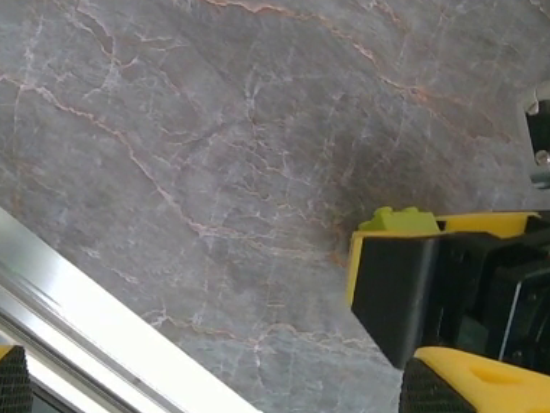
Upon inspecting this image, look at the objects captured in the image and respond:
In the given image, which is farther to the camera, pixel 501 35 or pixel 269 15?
pixel 501 35

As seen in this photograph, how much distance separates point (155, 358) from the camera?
27.1 cm

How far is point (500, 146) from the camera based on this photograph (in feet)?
1.143

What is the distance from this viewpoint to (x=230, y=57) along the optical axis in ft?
0.888

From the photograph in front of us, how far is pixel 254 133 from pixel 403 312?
0.353 feet

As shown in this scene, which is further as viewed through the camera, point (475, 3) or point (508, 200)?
point (508, 200)

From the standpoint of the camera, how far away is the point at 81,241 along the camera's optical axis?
0.250m

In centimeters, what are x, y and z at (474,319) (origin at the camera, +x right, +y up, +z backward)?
(7.2, -4.1, -21.9)

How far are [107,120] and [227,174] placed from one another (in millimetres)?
63

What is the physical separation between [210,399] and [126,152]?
0.422ft

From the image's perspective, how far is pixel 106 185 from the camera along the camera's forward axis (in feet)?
0.826

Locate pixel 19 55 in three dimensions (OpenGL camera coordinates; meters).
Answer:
(-0.110, 0.065, -0.229)

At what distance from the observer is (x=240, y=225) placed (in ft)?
0.927

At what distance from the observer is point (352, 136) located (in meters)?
0.305

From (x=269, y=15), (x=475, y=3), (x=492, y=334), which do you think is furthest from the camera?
(x=475, y=3)

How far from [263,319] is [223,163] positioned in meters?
0.082

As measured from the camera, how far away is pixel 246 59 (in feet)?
0.900
